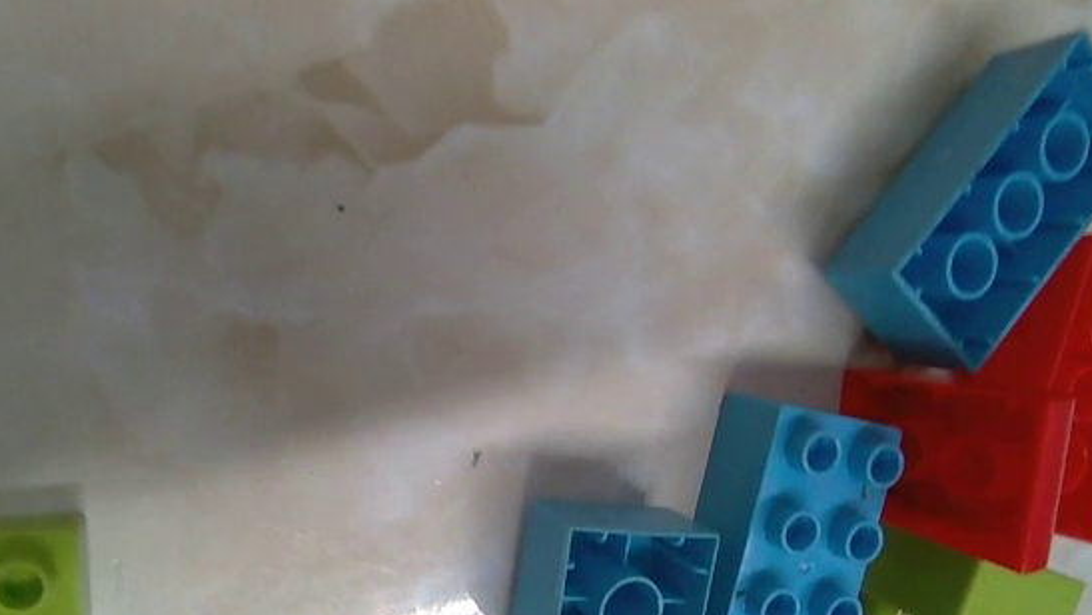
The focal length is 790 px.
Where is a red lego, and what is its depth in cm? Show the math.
Location: (985, 448)
Opposite edges: (934, 541), (962, 379)
Apparent size = √((962 − 934)² + (541 − 379)²) = 164 px
Physical size ≈ 3.3 cm
Distance = focal length × physical size ÷ apparent size = 790 × 3.3 ÷ 164 = 15.9 cm
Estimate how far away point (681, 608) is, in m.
0.154
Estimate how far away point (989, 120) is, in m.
0.158
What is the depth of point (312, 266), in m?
0.143
